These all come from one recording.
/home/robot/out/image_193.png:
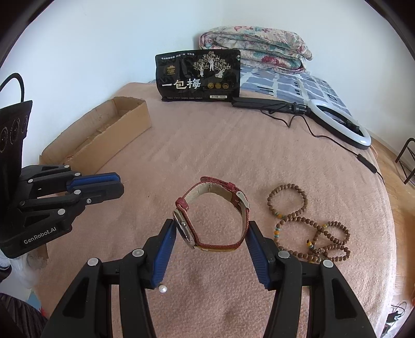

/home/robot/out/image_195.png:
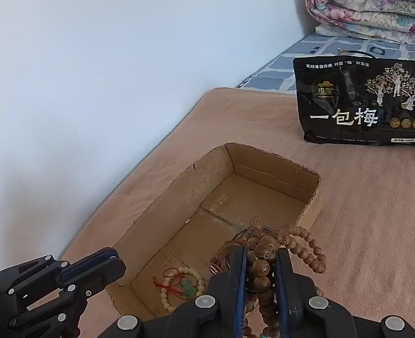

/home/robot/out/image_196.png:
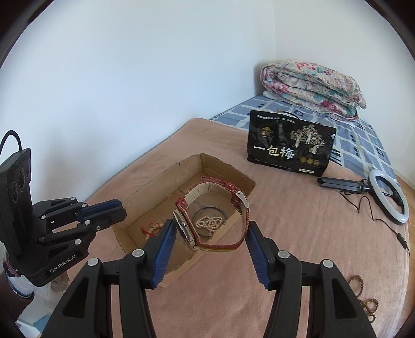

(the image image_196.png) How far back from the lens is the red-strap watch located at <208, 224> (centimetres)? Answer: 31.0
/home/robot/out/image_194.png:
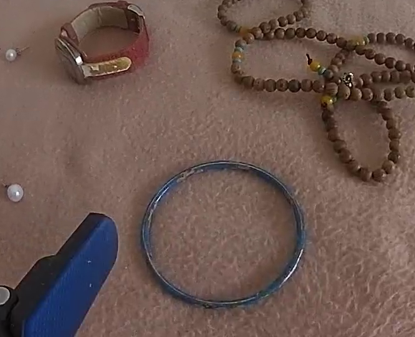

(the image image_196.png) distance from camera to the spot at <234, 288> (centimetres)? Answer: 22.0
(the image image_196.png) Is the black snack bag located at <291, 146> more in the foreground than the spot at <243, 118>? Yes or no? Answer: yes
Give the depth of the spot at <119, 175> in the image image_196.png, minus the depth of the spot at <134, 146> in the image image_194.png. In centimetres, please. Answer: 24.7
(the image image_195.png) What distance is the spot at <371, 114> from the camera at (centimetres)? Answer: 33.0
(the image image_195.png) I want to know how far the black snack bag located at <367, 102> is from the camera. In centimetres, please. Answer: 32.4
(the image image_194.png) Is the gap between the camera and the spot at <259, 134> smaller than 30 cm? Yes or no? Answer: yes
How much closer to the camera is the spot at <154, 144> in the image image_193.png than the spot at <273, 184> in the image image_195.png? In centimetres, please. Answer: 6.0
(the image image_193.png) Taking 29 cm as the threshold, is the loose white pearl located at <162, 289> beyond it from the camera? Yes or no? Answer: no
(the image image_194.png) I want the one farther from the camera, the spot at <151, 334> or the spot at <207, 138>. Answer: spot at <207, 138>
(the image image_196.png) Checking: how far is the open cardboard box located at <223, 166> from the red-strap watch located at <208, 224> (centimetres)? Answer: 13.0
